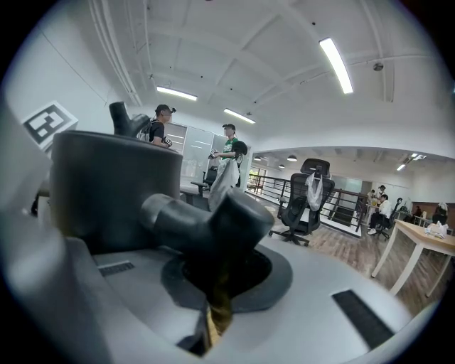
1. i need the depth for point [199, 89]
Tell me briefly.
Roughly 3.31 meters.
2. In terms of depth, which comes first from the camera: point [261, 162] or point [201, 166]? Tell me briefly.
Looks like point [201, 166].
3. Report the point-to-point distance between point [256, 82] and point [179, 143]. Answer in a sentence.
It comes to 3.63 meters.
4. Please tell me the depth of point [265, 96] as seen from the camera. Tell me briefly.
3.20 meters.
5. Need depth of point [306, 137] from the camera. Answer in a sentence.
I'd estimate 3.04 meters.
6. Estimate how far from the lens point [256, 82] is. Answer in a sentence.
It's about 2.68 meters away.
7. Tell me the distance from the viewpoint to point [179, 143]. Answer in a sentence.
The camera is 4.12 meters from point [179, 143].
